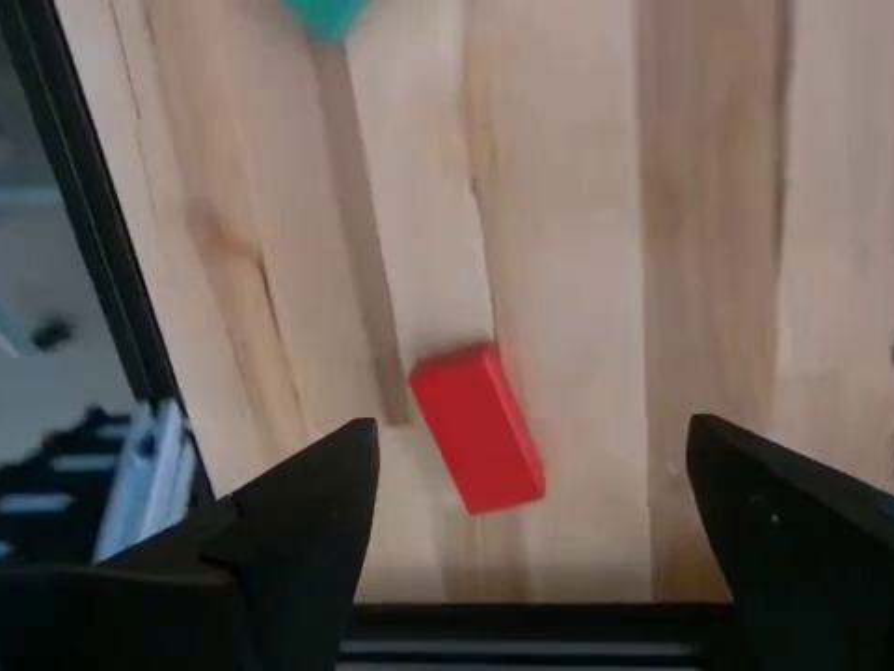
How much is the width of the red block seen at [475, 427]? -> The red block seen at [475, 427] has a width of 32 millimeters.
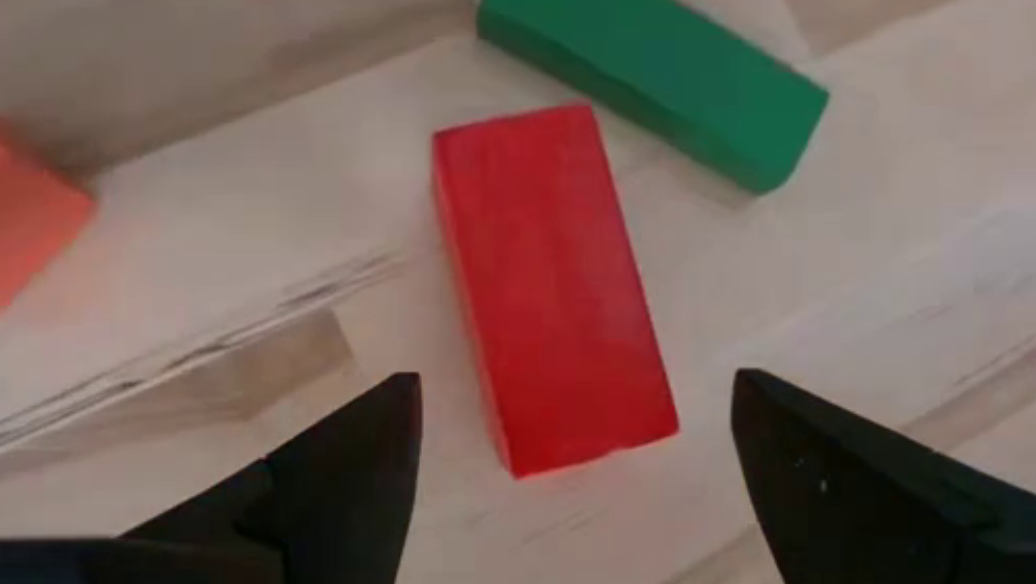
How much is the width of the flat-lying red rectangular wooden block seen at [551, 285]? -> The flat-lying red rectangular wooden block seen at [551, 285] has a width of 31 millimeters.
